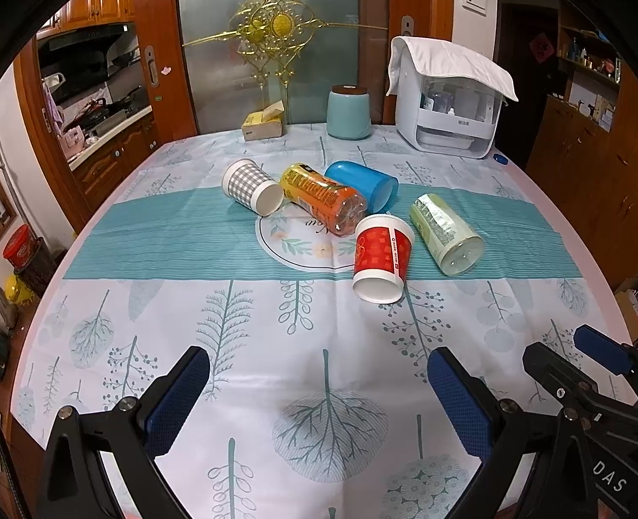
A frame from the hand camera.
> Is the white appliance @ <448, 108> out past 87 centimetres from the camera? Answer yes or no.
no
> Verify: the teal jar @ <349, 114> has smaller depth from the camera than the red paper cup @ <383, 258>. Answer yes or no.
no
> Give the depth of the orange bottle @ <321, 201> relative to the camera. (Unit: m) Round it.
0.33 metres
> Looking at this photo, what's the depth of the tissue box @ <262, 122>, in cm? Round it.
59 centimetres
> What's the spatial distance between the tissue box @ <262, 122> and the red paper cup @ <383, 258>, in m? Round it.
0.53 metres
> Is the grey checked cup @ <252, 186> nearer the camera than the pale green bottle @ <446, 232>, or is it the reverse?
the pale green bottle
